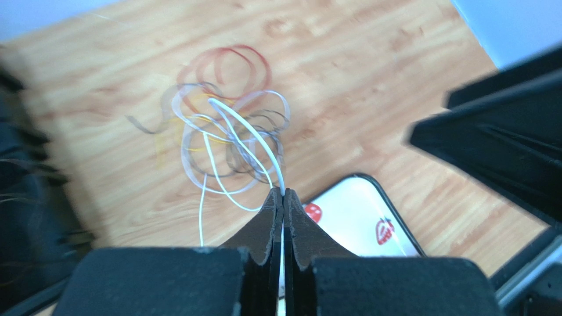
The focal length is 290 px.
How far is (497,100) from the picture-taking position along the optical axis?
0.12 m

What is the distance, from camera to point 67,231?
1.061ft

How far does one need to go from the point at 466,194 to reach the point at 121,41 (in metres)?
0.62

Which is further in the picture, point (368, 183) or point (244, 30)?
point (244, 30)

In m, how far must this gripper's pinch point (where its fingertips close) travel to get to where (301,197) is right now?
0.30

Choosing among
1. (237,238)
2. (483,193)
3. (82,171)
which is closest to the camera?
(237,238)

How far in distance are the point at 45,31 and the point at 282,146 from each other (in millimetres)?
401

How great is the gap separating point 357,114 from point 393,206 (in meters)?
0.16

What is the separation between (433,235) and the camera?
46.7 centimetres

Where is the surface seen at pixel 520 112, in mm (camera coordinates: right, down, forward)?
(98, -20, 117)

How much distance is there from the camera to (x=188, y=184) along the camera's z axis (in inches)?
16.51

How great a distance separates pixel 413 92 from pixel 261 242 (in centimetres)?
51.7

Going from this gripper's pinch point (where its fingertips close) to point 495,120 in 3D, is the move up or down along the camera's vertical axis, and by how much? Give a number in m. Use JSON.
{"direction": "up", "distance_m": 0.037}

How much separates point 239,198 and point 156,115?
7.00 inches

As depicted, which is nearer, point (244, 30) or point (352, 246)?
point (352, 246)

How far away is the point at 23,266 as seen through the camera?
1.192 ft

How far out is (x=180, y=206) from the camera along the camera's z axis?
41.2 cm

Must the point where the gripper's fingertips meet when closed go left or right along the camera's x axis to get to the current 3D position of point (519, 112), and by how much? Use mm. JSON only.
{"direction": "right", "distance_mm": 98}

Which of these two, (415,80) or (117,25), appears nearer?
(117,25)

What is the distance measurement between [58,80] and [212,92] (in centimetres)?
22.3

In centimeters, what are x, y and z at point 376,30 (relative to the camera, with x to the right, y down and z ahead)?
(16.9, -24.3, 52.7)

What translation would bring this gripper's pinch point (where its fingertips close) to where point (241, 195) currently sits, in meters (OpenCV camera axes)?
(-0.064, 0.033, 0.280)

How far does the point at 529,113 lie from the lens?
116mm

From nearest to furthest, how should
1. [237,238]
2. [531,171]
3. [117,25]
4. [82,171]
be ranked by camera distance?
[237,238] < [531,171] < [82,171] < [117,25]

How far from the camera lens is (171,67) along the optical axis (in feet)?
1.47

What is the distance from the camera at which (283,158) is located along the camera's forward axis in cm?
45.1

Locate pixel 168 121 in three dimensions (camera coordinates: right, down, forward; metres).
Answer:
(-0.177, -0.059, 0.432)
